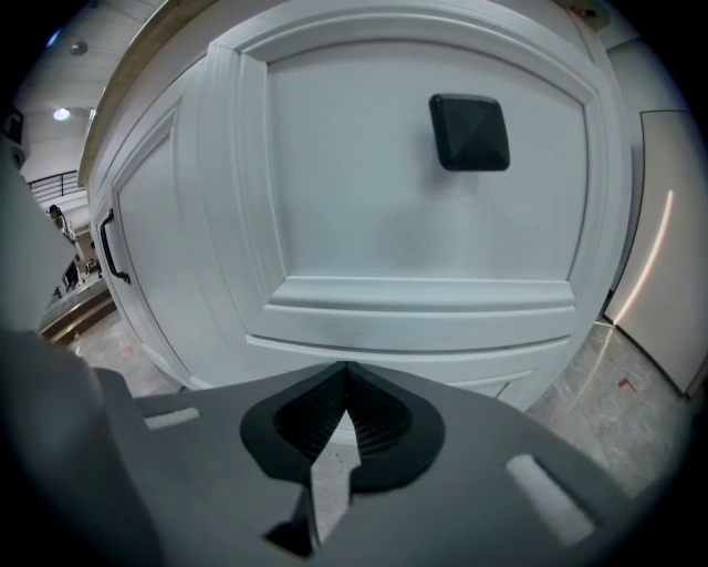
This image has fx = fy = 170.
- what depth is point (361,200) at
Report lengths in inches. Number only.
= 3.2
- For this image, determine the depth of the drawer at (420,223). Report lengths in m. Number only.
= 0.081
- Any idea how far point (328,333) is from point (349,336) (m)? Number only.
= 0.014
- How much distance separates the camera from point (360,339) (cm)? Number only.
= 10.3
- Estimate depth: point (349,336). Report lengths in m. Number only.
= 0.103
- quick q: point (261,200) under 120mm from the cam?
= Yes
